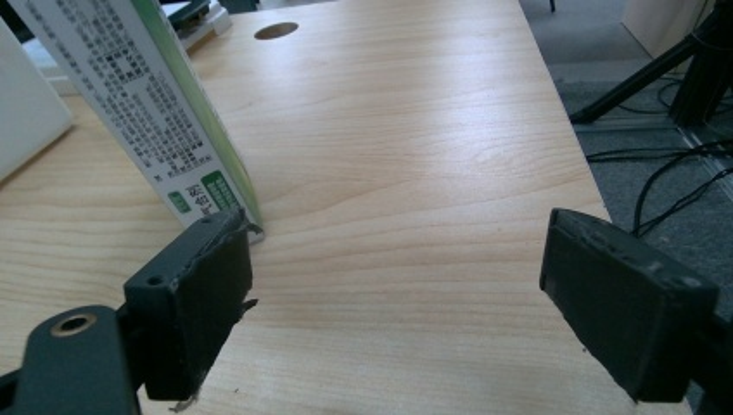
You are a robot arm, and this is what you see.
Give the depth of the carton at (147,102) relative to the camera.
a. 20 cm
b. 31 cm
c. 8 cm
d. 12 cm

d

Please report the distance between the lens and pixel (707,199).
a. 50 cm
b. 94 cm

b

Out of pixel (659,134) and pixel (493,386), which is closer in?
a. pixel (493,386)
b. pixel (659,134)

a

